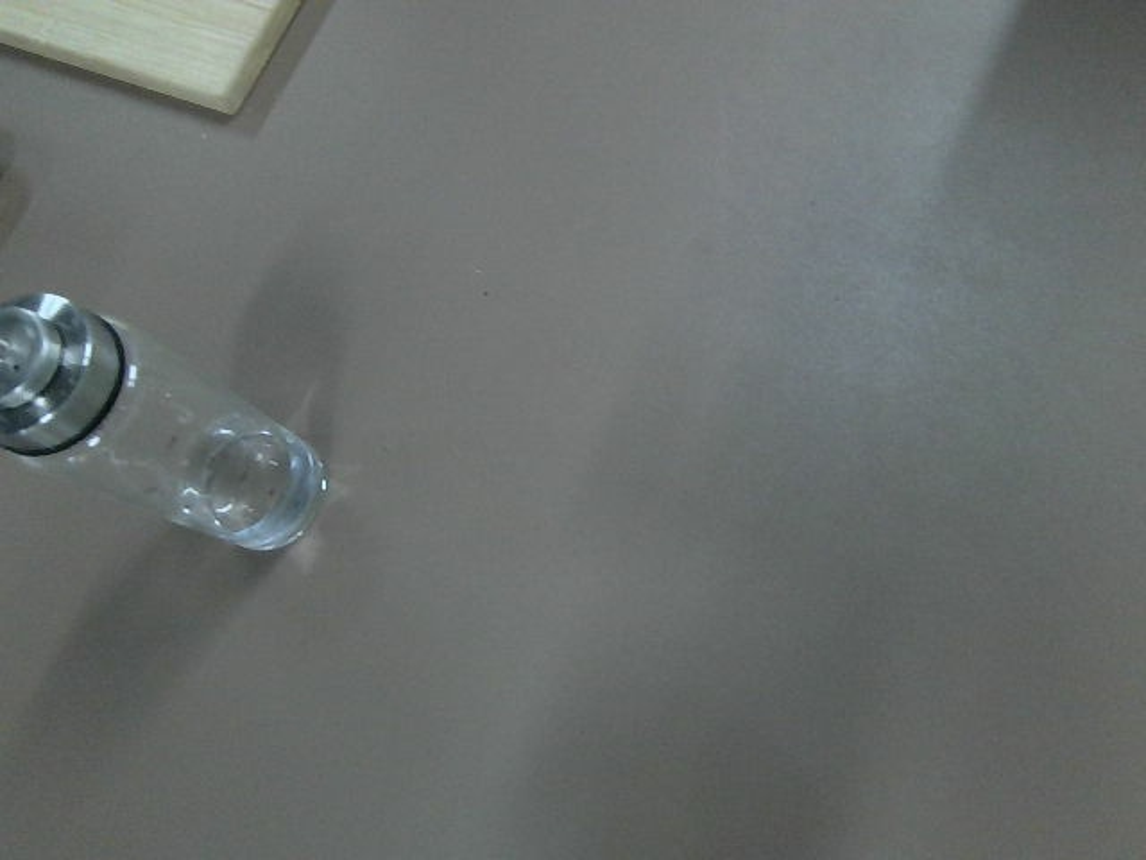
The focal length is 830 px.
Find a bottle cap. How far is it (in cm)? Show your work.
Pixel: (61, 357)
Edges: (61, 298), (61, 448)
Apparent span = 448 - 298 = 150 px
Real span ~ 4.9 cm
Depth = focal length * real span / apparent span = 830 * 4.9 / 150 = 27.1 cm
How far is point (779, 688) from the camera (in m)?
0.36
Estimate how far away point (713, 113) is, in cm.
44.4
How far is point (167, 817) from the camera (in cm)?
38.4
